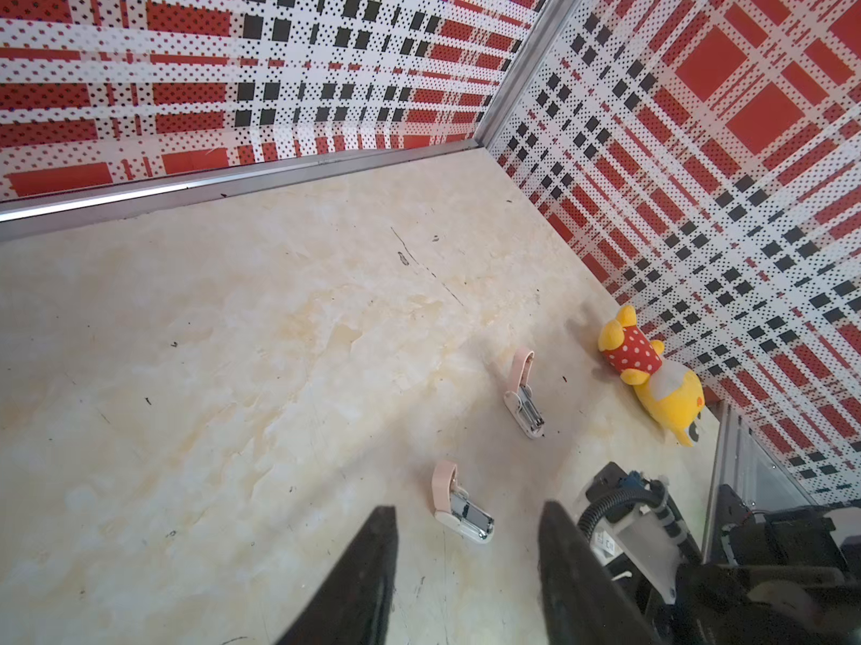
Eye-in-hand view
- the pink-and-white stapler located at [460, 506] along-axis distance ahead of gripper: 0.17 m
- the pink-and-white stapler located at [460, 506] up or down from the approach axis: down
